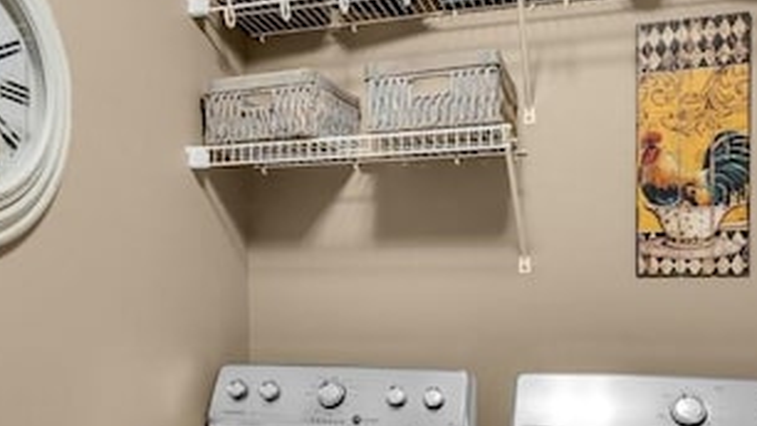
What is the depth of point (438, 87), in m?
1.920
